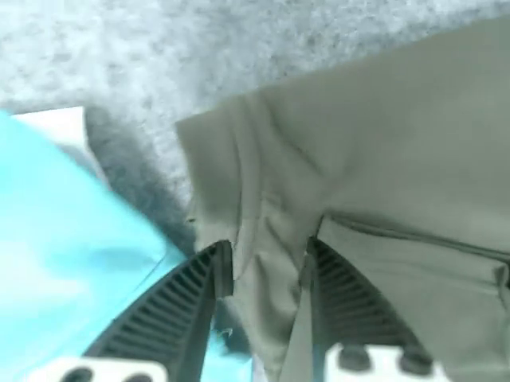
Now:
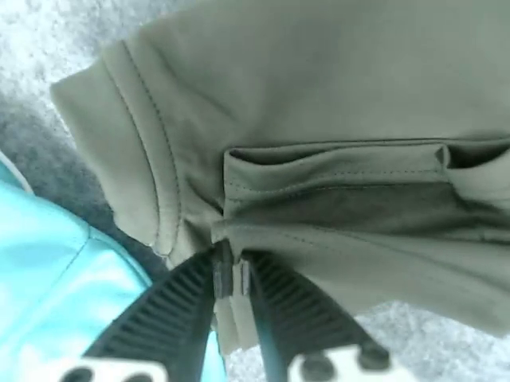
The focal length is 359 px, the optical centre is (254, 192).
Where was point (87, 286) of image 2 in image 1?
hidden
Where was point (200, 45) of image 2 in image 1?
[302, 104]
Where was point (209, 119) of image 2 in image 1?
[294, 164]
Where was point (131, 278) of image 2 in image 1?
hidden
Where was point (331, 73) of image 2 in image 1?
[401, 141]
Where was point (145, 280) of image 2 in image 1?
hidden
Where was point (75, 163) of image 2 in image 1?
[157, 183]
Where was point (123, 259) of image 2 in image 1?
hidden
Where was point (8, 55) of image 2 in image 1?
[124, 84]
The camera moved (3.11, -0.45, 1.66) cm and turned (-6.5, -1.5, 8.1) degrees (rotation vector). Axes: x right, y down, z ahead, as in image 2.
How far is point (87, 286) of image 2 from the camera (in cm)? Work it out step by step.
Same point in image 1: hidden, so can't triangulate
Estimated depth: about 13.4 cm
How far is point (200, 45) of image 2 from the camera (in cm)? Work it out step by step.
Same point in image 1: (302, 104)
Lens distortion: small
With the camera's turn undone = (302, 104) rotated by (6.5, 1.5, -8.1) degrees = (297, 52)
Parallax in x = 297 - 200 = 97 px
Pixels from centre = 297 - 254 = 43 px
Depth = (focal length * move right - pixels from centre * move ahead) / parallax = (359 * 3.11 - 43 * 1.66) / 97 = (1116.49 - 71.38) / 97 = 1045.11 / 97 = 10.8 cm
